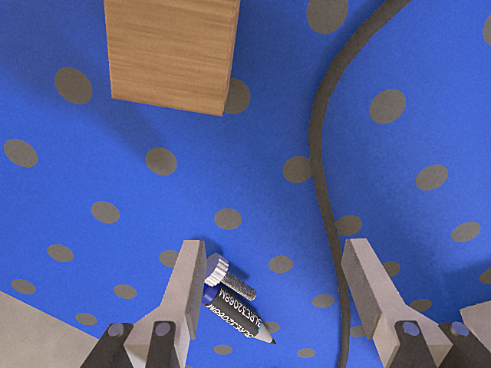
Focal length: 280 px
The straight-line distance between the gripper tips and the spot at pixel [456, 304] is 18 centimeters.
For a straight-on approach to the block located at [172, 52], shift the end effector 4 centimeters left and 8 centimeters up.
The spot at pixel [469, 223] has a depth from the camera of 17 centimeters.
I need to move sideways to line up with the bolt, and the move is 3 centimeters left.
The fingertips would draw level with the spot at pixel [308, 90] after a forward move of 4 centimeters.
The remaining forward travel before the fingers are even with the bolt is 2 centimeters.
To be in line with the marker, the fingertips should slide 2 centimeters left.
